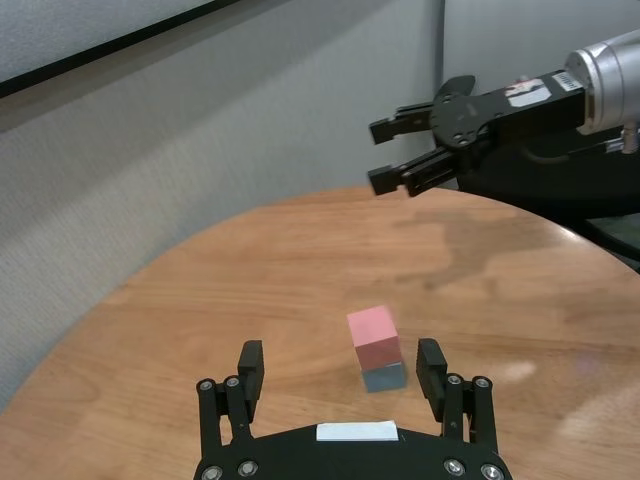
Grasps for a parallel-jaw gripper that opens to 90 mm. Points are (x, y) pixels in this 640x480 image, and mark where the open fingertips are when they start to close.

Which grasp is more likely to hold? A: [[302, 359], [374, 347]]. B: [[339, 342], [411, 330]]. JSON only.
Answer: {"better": "B", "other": "finger_hits_object"}

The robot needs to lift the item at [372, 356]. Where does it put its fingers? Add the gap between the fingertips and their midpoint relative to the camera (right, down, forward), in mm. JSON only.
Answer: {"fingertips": [[343, 359], [412, 343]], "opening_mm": 52, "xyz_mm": [46, 80, 290]}

